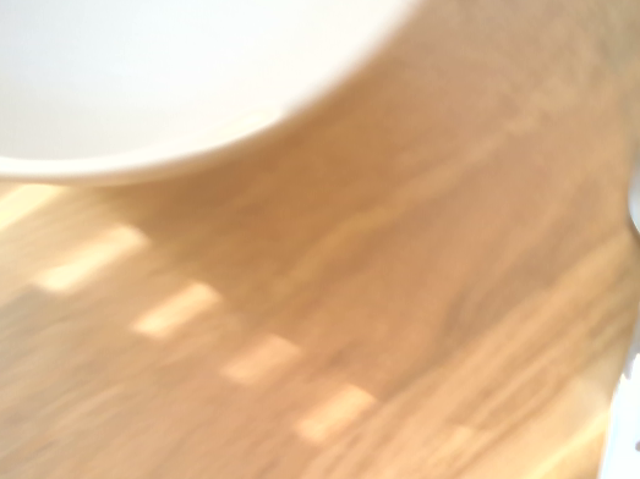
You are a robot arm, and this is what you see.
1. Estimate the true distance between point 475,93 and point 241,229.
A) 93 mm
B) 32 mm
C) 54 mm
D) 18 mm
A
2. Estimate how far from the lens point 632,307 is.
A) 712 mm
B) 1201 mm
C) 250 mm
D) 422 mm
C
3. Length of the straight line joining point 203,444 and point 346,395?
A) 178 mm
B) 92 mm
C) 25 mm
D) 48 mm
D
